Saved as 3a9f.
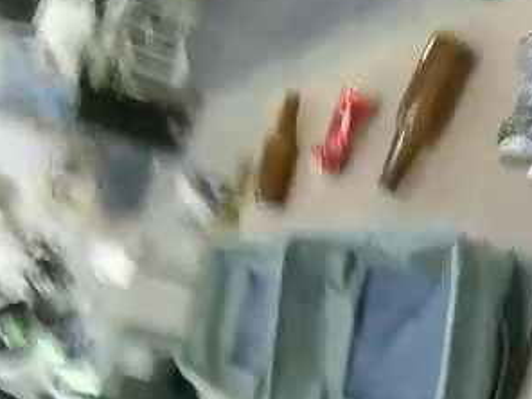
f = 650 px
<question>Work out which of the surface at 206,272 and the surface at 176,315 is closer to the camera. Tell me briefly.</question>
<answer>Closer: the surface at 206,272</answer>
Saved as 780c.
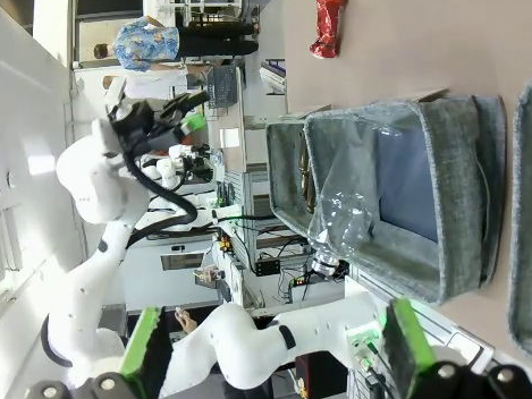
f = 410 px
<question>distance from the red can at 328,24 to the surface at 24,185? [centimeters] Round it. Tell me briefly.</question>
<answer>About 365cm.</answer>
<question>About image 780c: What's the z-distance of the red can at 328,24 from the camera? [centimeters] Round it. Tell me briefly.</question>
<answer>Looks like 68cm.</answer>
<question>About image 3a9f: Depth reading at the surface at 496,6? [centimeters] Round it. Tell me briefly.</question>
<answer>Roughly 72cm from the viewpoint.</answer>
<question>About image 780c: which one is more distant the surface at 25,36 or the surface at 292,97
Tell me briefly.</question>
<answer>the surface at 25,36</answer>
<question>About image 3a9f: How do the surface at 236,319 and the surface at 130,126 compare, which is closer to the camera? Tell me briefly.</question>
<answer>The surface at 236,319 is nearer the lens.</answer>
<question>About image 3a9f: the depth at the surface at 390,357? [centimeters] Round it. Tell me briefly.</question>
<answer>68cm, roughly.</answer>
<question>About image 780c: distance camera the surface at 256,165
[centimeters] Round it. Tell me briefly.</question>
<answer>It's 237cm away.</answer>
